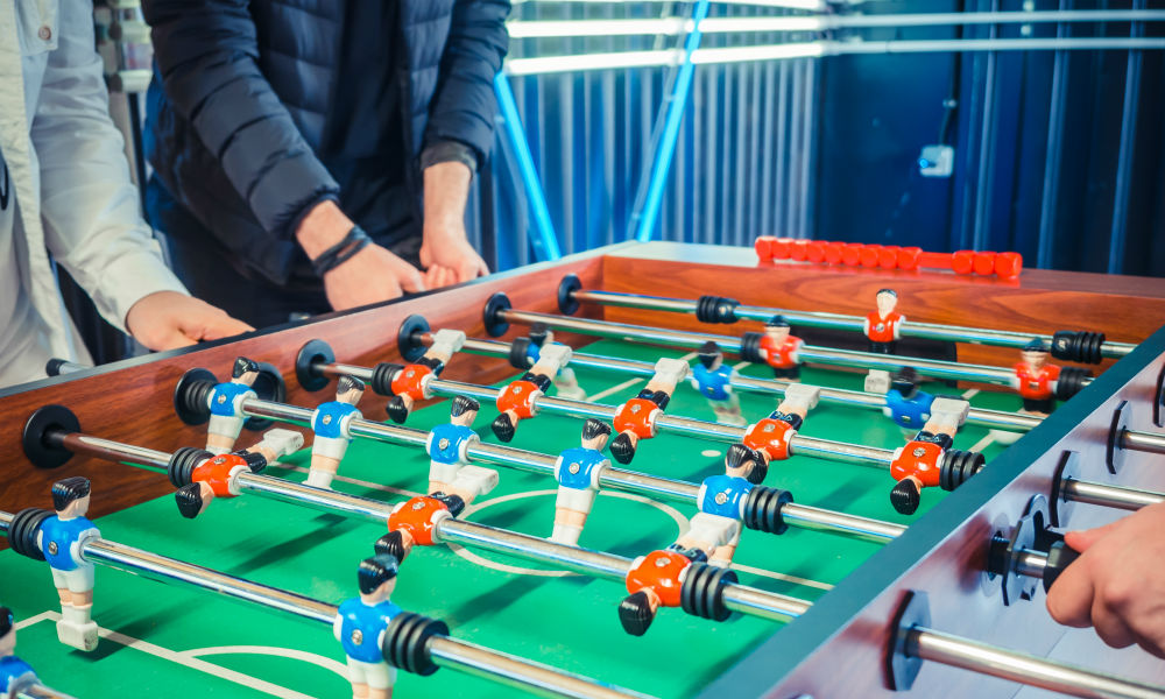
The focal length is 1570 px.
Input: What's the depth to the metal player rod at 444,528 (cm)? Just the number.
Output: 108.2
Input: The length of the blue foosball player figure at 71,559 is what (cm)? Just the number.
Output: 11.5
Input: How wide is the red foosball player figure at 230,468, for grasping purposes (cm)? Just the number.
Output: 3.1
Input: The blue foosball player figure at 71,559 — depth (cm)? Just the number.
Output: 106.3
Input: How much does the red foosball player figure at 230,468 measure along its longest side (cm)? Just the number.
Output: 10.6
Input: Width of the blue foosball player figure at 71,559 please. Use cm. Just the number.
Output: 3.2
Input: Straight-line distance, the chrome rod at 764,386 to the metal player rod at 444,528 (cm)? Just the number.
Output: 44.4
Input: Please tell me the depth of the chrome rod at 764,386 as seen from the camera. Use cm. Just the number.
Output: 143.1
